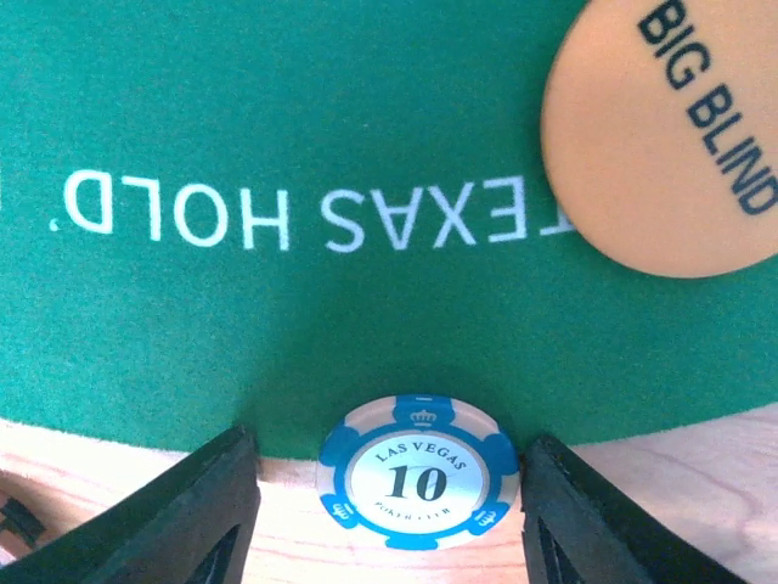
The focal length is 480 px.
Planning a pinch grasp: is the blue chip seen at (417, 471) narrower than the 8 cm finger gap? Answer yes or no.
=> Yes
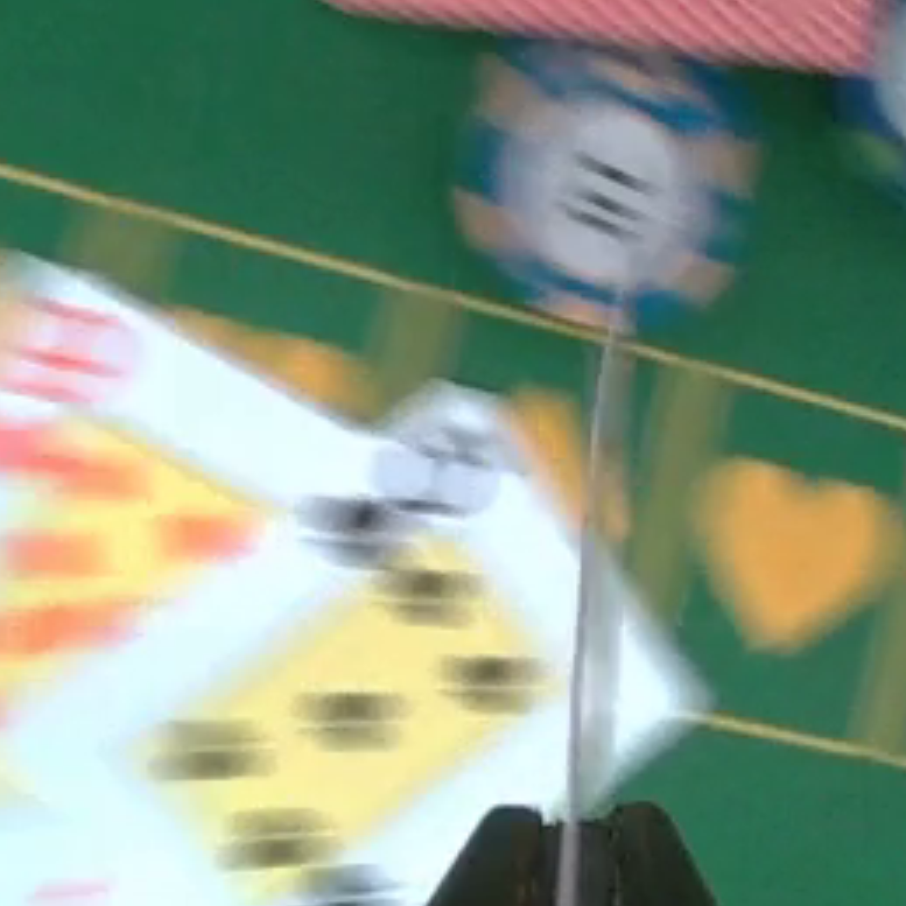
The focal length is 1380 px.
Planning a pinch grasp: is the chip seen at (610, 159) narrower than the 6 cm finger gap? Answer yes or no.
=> Yes
